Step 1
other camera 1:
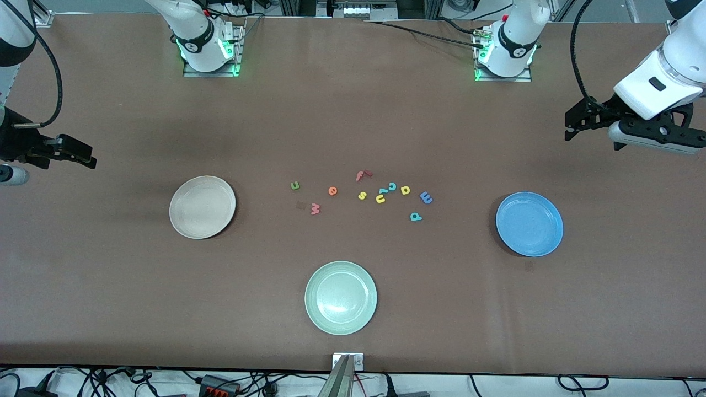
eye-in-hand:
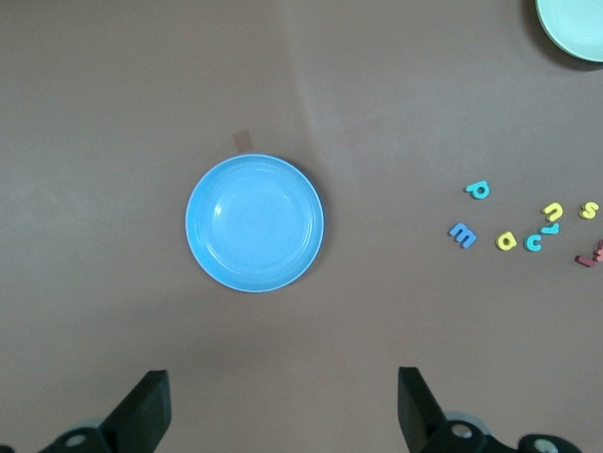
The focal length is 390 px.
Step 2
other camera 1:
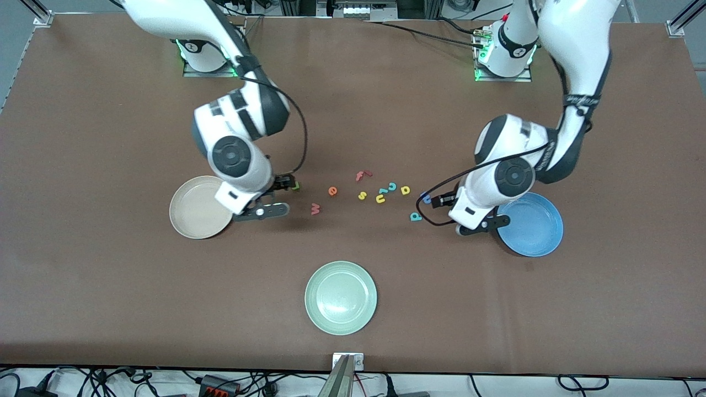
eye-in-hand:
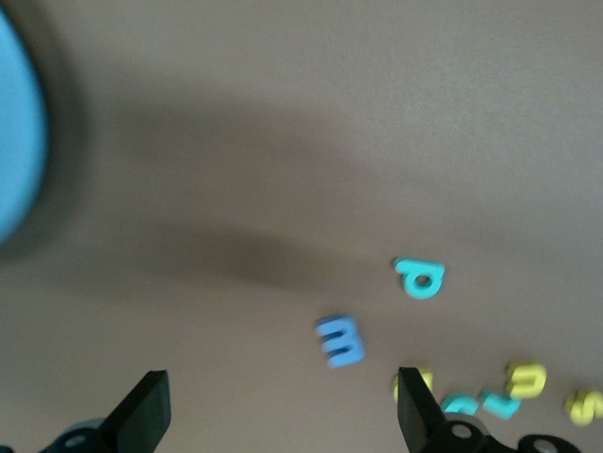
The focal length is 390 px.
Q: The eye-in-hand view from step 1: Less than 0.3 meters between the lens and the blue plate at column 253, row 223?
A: no
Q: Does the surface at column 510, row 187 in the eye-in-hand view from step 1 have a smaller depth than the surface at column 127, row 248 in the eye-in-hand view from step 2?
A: no
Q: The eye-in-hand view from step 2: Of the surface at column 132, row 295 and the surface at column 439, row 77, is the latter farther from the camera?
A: no
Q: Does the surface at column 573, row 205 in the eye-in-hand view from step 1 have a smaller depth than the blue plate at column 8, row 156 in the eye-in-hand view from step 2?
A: no
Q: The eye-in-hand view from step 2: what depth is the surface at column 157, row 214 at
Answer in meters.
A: approx. 0.247 meters
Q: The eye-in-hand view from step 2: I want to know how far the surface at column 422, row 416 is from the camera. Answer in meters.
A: approx. 0.114 meters
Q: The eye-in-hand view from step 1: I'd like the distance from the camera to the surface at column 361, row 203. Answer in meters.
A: approx. 0.573 meters
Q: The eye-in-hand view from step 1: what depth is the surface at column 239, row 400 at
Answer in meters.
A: approx. 0.598 meters
